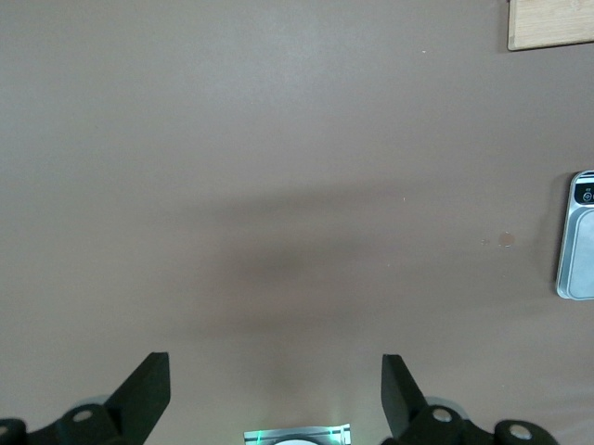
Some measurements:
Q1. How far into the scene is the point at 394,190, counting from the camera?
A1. 20.8 inches

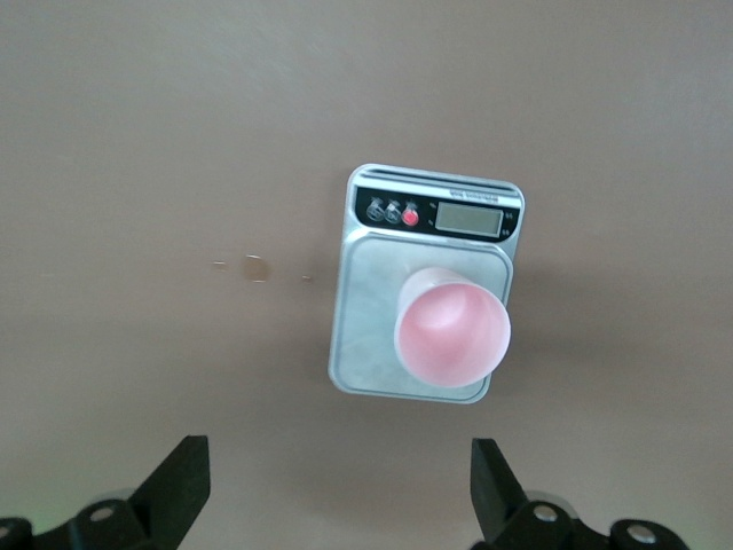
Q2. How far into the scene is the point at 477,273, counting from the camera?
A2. 14.7 inches

